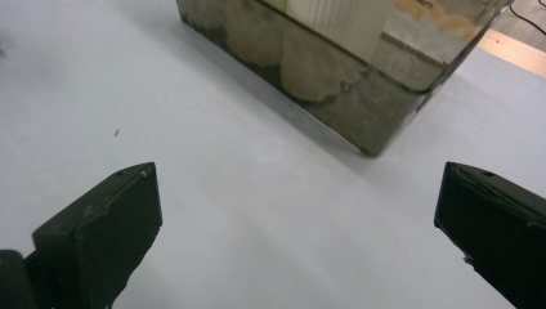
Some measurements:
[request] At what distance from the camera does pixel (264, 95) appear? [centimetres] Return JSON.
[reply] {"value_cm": 25.5}
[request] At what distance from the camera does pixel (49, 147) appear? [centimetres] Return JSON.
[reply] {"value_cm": 22.2}
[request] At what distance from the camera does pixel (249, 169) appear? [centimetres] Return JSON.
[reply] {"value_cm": 21.6}
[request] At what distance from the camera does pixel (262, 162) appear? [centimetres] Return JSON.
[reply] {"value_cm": 22.0}
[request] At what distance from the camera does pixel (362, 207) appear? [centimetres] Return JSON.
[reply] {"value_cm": 20.3}
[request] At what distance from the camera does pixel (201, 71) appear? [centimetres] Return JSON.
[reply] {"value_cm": 26.8}
